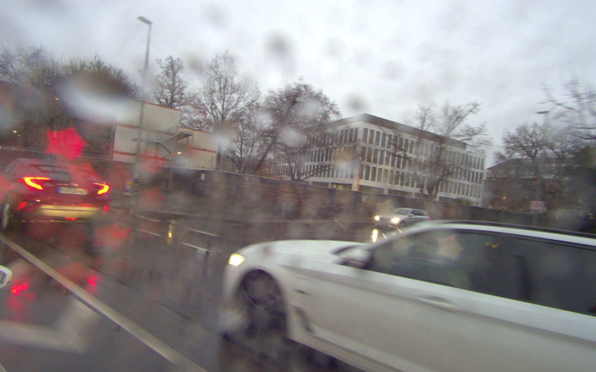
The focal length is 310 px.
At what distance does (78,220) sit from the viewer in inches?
252

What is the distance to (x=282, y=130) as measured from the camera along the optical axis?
2140cm

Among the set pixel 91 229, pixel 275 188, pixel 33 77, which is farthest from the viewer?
pixel 33 77

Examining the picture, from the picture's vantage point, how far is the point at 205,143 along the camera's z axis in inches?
1916

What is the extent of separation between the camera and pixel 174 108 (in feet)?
113

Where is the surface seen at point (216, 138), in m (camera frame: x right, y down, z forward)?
(-13.42, -8.74, 49.54)

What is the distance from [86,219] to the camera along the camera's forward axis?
6.47 meters

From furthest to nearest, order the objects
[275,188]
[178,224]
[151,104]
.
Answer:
[151,104]
[275,188]
[178,224]

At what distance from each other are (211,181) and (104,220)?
15.8 m

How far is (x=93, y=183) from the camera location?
6545mm

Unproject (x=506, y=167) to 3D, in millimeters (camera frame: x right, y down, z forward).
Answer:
(31421, -3911, 46483)

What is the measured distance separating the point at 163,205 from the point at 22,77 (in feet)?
114

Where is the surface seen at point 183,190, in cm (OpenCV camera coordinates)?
(-939, -27, 2484)

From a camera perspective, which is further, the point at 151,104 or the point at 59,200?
the point at 151,104

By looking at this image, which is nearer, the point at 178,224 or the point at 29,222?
the point at 29,222

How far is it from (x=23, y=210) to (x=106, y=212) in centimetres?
136

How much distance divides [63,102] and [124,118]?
20.3 meters

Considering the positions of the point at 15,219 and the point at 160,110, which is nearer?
the point at 15,219

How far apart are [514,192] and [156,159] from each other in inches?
1888

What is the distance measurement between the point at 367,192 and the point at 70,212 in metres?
22.4

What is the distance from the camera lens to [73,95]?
40462mm

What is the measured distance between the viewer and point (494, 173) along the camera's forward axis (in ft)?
152

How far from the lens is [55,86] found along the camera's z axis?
41431 millimetres
